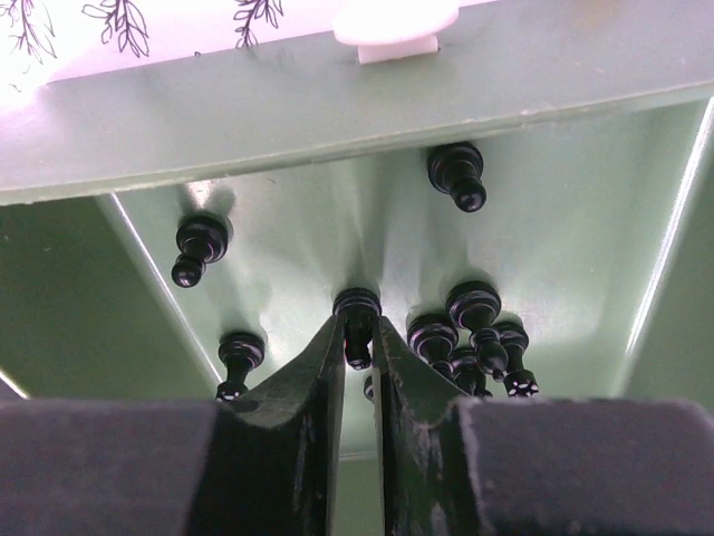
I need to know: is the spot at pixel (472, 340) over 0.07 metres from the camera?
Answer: yes
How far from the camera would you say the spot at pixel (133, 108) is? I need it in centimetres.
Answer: Roughly 8.0 centimetres.
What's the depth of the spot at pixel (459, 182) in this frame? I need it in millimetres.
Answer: About 114 millimetres from the camera.
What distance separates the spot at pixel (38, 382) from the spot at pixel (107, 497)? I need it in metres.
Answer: 0.089 metres or so.
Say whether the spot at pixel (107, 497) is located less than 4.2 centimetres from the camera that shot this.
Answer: yes
